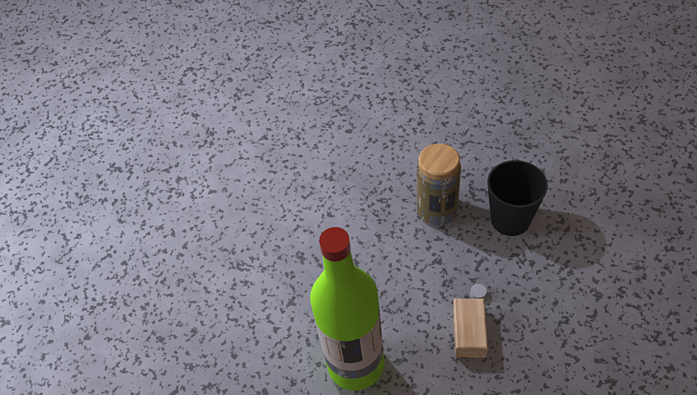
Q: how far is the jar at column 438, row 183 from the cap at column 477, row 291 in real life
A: 0.158 metres.
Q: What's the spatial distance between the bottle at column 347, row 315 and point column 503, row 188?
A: 0.388 metres.
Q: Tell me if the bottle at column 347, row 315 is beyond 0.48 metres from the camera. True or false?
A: True.
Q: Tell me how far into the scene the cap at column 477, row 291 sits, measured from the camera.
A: 0.969 metres.
